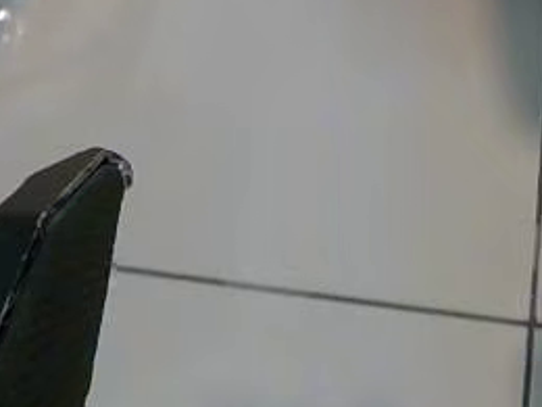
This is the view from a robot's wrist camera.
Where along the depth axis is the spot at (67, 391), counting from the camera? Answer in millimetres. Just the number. 93
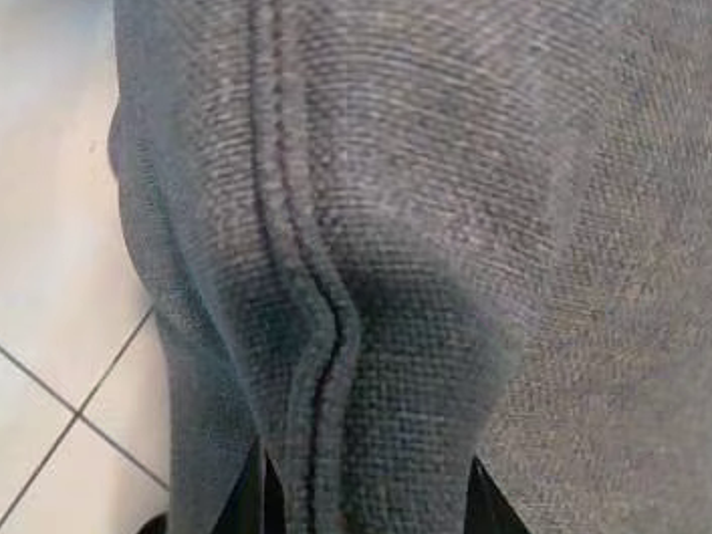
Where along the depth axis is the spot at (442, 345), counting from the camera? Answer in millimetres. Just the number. 69
